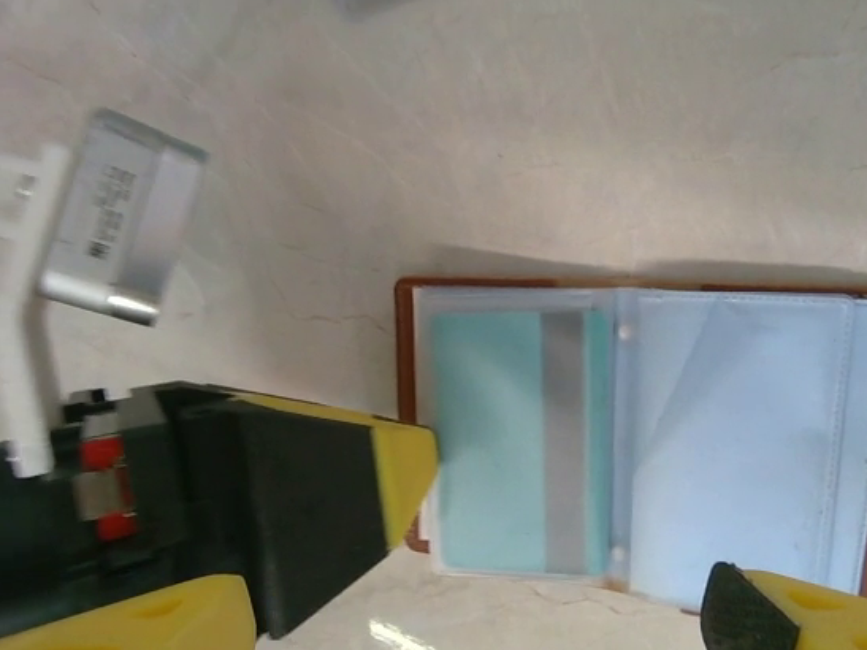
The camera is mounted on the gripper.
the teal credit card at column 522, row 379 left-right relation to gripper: right
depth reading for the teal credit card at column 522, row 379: 19.8 cm
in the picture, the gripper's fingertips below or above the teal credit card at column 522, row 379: below
